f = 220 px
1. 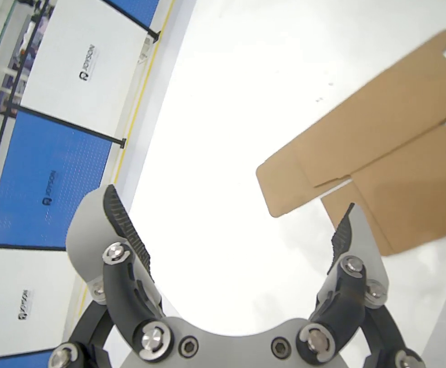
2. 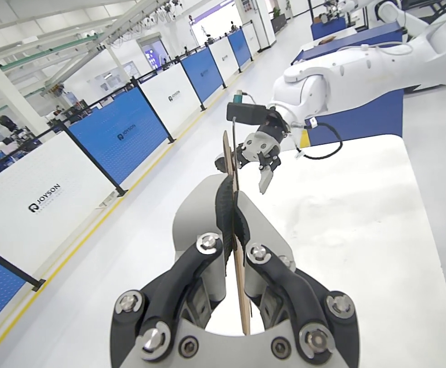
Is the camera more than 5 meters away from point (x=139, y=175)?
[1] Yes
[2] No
[2] No
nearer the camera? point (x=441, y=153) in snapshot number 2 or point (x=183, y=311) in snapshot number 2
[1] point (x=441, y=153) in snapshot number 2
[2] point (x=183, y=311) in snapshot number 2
[2] point (x=183, y=311) in snapshot number 2
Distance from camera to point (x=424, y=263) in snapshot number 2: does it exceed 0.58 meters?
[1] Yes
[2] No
[2] No
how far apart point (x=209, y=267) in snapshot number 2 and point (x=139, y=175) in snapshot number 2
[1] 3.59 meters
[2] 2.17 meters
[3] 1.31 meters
[1] 3.59 meters
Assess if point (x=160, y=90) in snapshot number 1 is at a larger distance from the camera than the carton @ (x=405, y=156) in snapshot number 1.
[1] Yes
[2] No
[1] Yes
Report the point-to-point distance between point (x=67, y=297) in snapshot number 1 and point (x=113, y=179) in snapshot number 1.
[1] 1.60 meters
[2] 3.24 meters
[1] 1.60 meters
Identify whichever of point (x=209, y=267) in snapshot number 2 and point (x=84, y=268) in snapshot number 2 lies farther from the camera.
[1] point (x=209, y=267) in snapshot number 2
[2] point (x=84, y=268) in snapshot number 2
[2] point (x=84, y=268) in snapshot number 2
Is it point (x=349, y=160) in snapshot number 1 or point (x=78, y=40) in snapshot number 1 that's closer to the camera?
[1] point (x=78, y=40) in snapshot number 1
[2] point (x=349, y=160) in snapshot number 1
[2] point (x=349, y=160) in snapshot number 1
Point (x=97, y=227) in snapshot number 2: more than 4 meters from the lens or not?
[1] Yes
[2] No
[2] No
